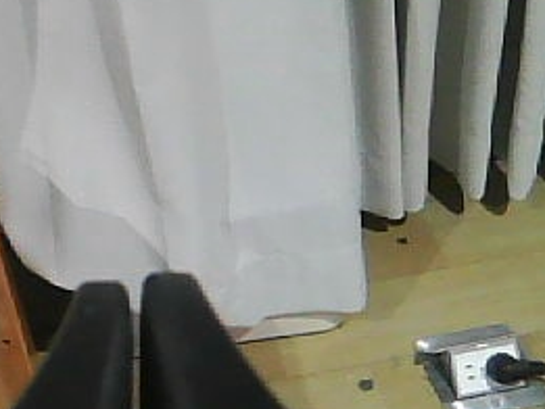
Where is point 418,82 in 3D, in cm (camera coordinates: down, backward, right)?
(-15.2, -131.2, 17.9)

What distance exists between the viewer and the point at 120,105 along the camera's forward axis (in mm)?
1056

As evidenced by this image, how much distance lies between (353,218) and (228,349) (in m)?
1.130

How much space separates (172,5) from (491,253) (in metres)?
0.634

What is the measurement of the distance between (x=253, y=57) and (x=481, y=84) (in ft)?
1.264

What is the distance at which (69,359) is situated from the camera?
0.098 metres

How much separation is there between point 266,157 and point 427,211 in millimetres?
430

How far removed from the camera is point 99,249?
112.0 centimetres

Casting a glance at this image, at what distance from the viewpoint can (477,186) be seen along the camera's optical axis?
1.454 meters

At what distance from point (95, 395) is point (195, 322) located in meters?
0.018

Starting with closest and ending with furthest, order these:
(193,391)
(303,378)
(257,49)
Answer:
1. (193,391)
2. (257,49)
3. (303,378)

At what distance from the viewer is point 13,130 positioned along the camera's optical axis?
1060 millimetres

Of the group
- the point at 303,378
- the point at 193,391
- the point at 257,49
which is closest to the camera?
the point at 193,391

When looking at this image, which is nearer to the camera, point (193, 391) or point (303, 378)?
point (193, 391)

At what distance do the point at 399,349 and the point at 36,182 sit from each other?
1.672 ft

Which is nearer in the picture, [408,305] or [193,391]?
[193,391]

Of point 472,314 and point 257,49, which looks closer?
point 257,49

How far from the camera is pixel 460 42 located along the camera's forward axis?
1336 millimetres

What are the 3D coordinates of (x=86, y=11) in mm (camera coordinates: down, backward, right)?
(-191, -1007, -182)

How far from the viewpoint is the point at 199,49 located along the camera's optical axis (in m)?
1.053

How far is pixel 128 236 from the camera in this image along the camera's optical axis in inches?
44.36

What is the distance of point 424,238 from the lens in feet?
4.829

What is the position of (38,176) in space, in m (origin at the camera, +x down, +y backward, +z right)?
(-0.028, -1.082, -0.246)
